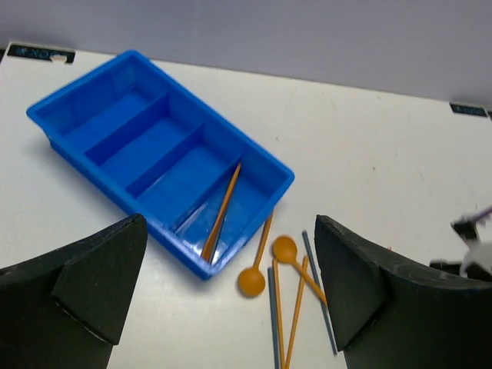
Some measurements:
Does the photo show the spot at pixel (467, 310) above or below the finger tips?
In the photo, the spot at pixel (467, 310) is below the finger tips.
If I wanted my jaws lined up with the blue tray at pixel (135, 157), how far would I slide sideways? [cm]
Close to 17.1 cm to the left.
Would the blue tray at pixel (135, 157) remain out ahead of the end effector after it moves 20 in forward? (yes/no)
No.
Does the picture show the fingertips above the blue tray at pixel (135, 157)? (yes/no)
No.
